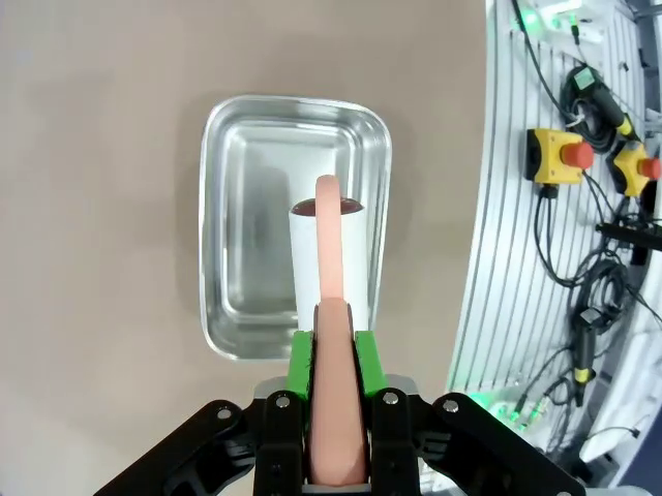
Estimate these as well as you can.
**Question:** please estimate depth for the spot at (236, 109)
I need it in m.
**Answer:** About 0.232 m.

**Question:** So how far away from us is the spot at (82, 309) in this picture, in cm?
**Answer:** About 27.7 cm.

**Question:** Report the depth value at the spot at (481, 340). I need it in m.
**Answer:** About 0.559 m.

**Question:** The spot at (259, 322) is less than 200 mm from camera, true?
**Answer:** No.

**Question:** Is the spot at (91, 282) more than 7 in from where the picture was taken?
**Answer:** Yes.

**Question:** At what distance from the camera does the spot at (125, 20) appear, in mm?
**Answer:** About 231 mm.

